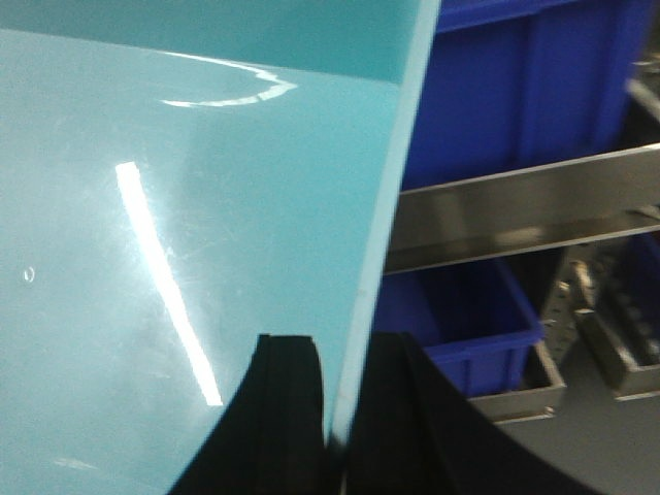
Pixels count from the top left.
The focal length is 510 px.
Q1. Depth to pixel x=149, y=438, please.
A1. 0.188 m.

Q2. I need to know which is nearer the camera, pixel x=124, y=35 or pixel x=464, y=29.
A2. Pixel x=124, y=35.

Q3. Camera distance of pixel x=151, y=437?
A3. 0.188 m.

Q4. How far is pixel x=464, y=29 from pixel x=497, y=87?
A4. 0.063 m.

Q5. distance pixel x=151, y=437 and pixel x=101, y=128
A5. 0.130 m.

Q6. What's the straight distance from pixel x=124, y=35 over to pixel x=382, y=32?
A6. 0.118 m.

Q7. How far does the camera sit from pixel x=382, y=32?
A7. 0.205 m.

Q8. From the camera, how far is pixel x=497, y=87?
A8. 0.416 m.

